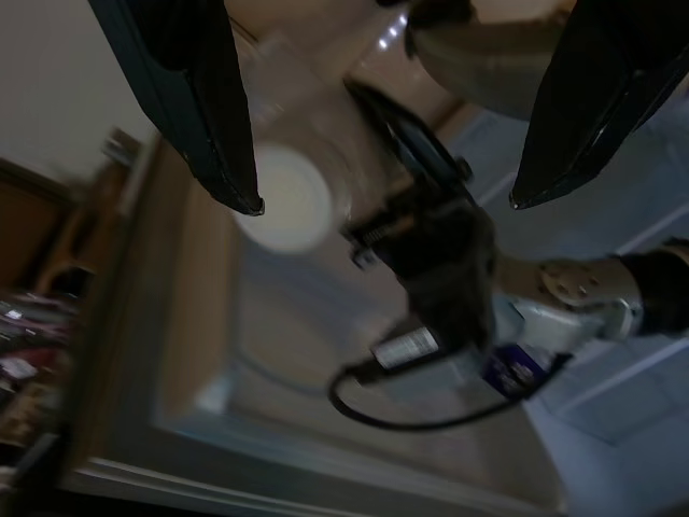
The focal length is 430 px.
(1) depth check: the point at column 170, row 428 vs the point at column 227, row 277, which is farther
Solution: The point at column 227, row 277
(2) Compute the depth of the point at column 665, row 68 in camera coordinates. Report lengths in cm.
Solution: About 6.8 cm
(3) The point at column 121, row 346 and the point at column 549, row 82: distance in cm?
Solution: About 22.9 cm
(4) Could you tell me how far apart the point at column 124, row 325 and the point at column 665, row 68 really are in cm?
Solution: About 25.2 cm
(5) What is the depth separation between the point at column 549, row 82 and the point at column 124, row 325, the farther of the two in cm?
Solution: About 14.7 cm
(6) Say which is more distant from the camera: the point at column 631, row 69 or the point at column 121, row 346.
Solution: The point at column 121, row 346
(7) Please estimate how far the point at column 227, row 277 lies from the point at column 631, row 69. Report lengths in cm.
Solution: About 22.6 cm
